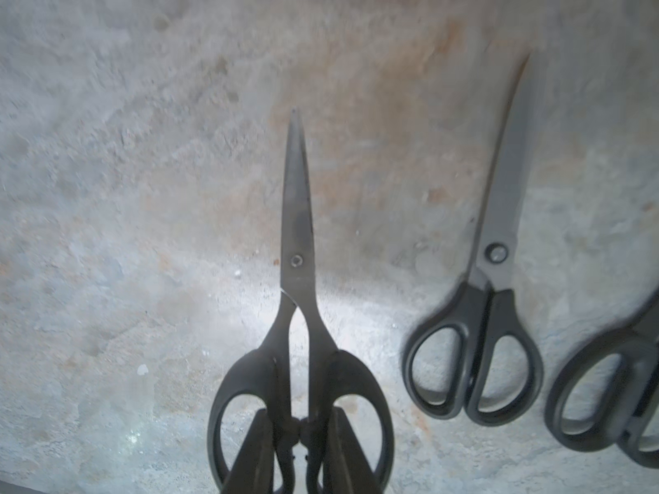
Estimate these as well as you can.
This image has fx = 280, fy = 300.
**Which of these two is further from the camera: pixel x=54, y=346, pixel x=310, y=312?**
Seen from the camera, of pixel x=54, y=346 and pixel x=310, y=312 the further one is pixel x=54, y=346.

**Camera-to-pixel x=101, y=52 range? I need it in cm.**
The depth of pixel x=101, y=52 is 14.0cm.

**Need depth of pixel x=436, y=20 from the camera. I need it in cm.**
Along the camera's viewing axis, pixel x=436, y=20 is 13.6cm out.

**Say whether pixel x=430, y=332 is located less than 40cm from the camera that shot this.**
Yep

**Find the depth of pixel x=354, y=196. I need it in cm.**
Pixel x=354, y=196 is at a depth of 15.1cm.

**Distance of pixel x=466, y=46 from the lens? I need it in cm.**
The depth of pixel x=466, y=46 is 13.8cm.

